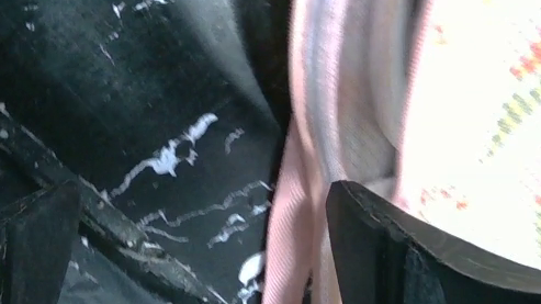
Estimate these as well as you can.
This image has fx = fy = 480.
How far apart sideways are the gripper tips and the pink garment at (533, 130), and in what direction? right: 8.9 cm
